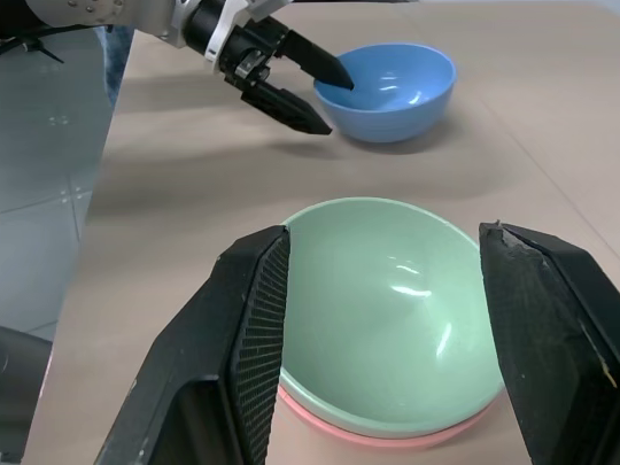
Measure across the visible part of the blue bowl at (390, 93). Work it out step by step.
True size ≈ 11.6 cm
Edges: (317, 93), (450, 93)
Size in pixels = 450 − 317 = 133 px
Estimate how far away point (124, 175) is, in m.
0.37
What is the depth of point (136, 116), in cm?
43.6
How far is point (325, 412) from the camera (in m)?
0.17
